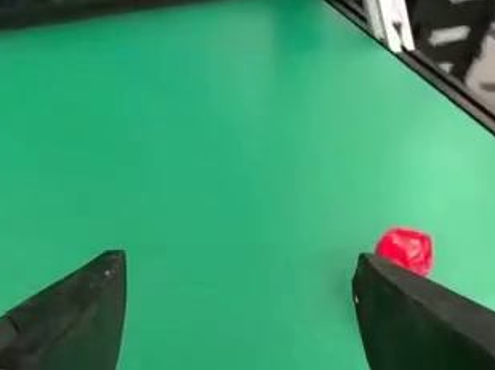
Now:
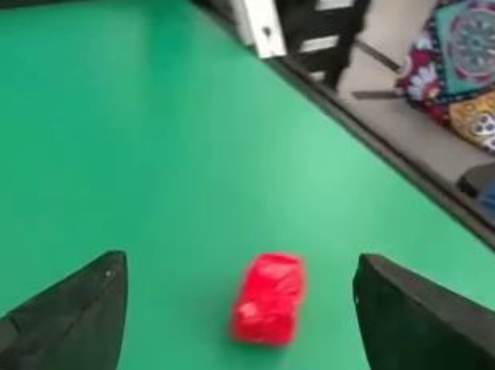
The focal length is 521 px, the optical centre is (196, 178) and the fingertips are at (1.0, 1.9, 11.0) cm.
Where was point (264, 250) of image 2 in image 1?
[390, 227]
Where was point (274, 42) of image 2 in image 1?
[404, 35]
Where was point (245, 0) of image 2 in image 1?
out of view
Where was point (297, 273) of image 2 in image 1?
[424, 246]
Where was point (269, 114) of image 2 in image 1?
[397, 106]
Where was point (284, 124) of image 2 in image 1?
[411, 116]
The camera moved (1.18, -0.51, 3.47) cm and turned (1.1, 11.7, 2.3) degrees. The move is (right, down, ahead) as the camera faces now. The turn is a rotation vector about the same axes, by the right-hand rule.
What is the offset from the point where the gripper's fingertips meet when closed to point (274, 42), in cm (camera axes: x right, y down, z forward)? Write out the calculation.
Match in image 1: (404, 35)
Lens distortion: small
With the camera's turn undone = (404, 35) rotated by (-1.1, -11.7, -2.3) degrees = (283, 48)
Disparity in x = 283 − 274 = 9 px, too small to triangulate
Depth ≈ 34.6 cm
Right of the camera = (x − centre x) × depth / focal length = (274 − 196) × 34.6 / 521 = 5.2 cm
Down from the camera = (y − centre y) × depth / focal length = (42 − 178) × 34.6 / 521 = -9.0 cm
Offset = (right, down, depth) − fingertips = (5.2, -9.0, 34.6) − (1.0, 1.9, 11.0) = (4.2, -10.9, 23.6) cm
Between the fingers? no
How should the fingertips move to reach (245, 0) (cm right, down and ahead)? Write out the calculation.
Match in image 1: out of view, so can't triangulate
Depth ≈ 34.1 cm
Right of the camera = (x − centre x) × depth / focal length = (245 − 196) × 34.1 / 521 = 3.2 cm
Down from the camera = (y − centre y) × depth / focal length = (0 − 178) × 34.1 / 521 = -11.7 cm
Offset = (right, down, depth) − fingertips = (3.2, -11.7, 34.1) − (1.0, 1.9, 11.0) = (2.2, -13.6, 23.1) cm
Between the fingers? no
